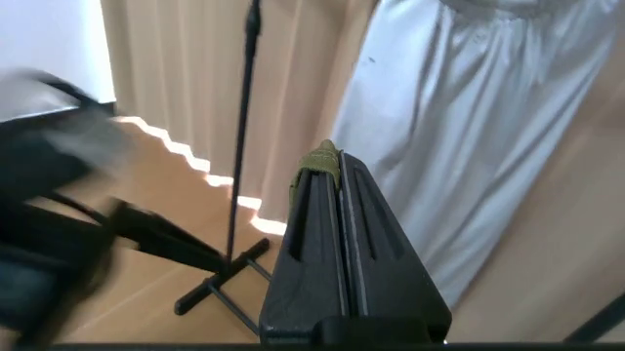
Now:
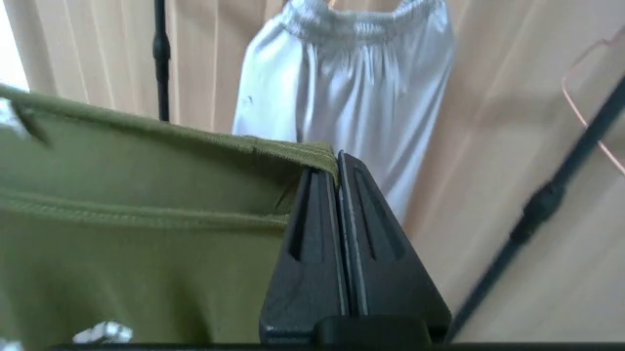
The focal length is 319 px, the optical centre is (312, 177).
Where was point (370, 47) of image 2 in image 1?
[513, 20]
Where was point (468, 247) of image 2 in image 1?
[558, 263]
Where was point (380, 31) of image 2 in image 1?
[529, 3]
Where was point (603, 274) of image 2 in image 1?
out of view
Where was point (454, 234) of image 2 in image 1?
[544, 247]
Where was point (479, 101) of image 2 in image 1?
[607, 99]
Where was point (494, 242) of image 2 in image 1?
[594, 262]
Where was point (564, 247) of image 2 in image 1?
out of view
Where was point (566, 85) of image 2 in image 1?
out of view
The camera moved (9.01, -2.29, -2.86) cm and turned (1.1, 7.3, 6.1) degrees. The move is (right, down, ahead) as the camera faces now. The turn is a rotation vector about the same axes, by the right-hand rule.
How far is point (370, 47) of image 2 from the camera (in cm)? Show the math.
Match in image 1: (513, 20)
Lens distortion: small
Without the rotation = (513, 20) rotated by (-1.1, -7.3, -6.1) degrees = (443, 20)
Parallax in x = 443 - 370 = 73 px
Pixels from centre = 443 - 312 = 131 px
Depth = (focal length * move right - pixels from centre * move ahead) / parallax = (319 * 9.01 - 131 * (-2.86)) / 73 = (2874.19 - (-374.66)) / 73 = 3248.85 / 73 = 44.5 cm
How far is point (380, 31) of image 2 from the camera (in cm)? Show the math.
Match in image 1: (529, 3)
Lens distortion: small
Without the rotation = (529, 3) rotated by (-1.1, -7.3, -6.1) degrees = (455, 4)
Parallax in x = 455 - 380 = 75 px
Pixels from centre = 455 - 312 = 143 px
Depth = (focal length * move right - pixels from centre * move ahead) / parallax = (319 * 9.01 - 143 * (-2.86)) / 75 = (2874.19 - (-408.98)) / 75 = 3283.17 / 75 = 43.8 cm
